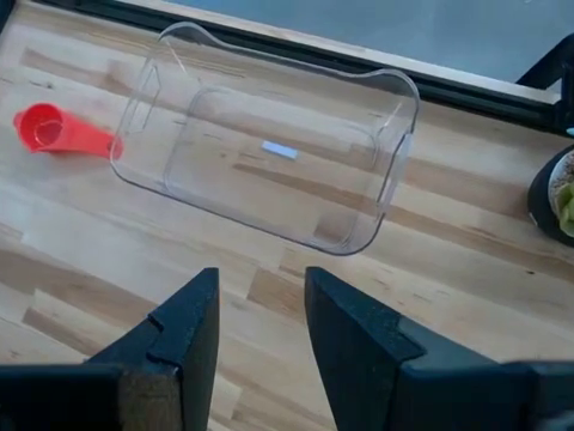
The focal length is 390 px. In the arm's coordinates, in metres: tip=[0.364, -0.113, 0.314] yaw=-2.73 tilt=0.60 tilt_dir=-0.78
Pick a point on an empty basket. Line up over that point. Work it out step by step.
Empty basket: at (266, 151)
Where the gripper would land: (314, 288)
Gap right in the picture: about -0.049 m
Gap up in the picture: about 0.158 m
Picture right, in the arm's axes = (cos(yaw), sin(yaw)) = (cos(-2.73), sin(-2.73)) = (-0.916, -0.400)
Picture up, in the arm's axes = (-sin(yaw), cos(yaw)) = (0.400, -0.916)
Move = gap right * picture right + gap up * picture up = -0.049 * (-0.916, -0.400) + 0.158 * (0.400, -0.916) = (0.108, -0.125) m
Target = tip + move = (0.364, -0.113) + (0.108, -0.125) = (0.472, -0.238) m
Distance to move = sqrt(0.108^2 + (-0.125)^2) = 0.165 m
Lined up before moving (within 0.02 m)? 0.165 >= 0.02, so no
